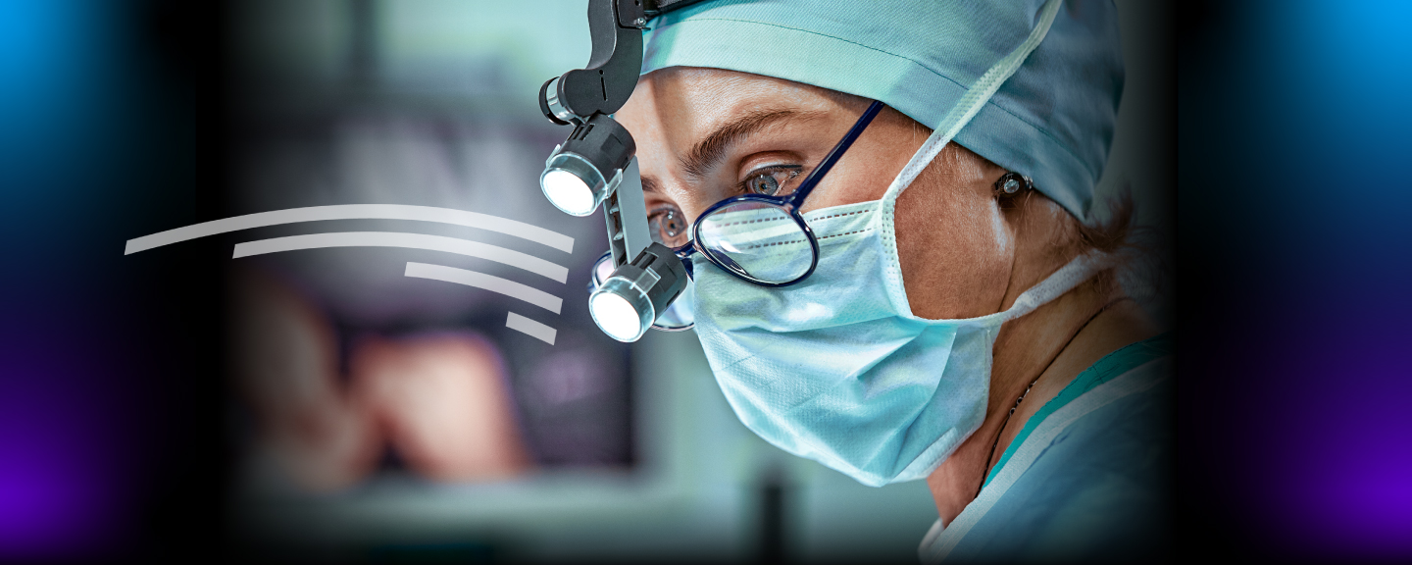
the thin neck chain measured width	2 millimetres
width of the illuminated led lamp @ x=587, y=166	27 millimetres
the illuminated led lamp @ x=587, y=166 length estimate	40 millimetres
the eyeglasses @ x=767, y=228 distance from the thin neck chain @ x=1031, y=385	130 millimetres
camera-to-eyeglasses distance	370 millimetres
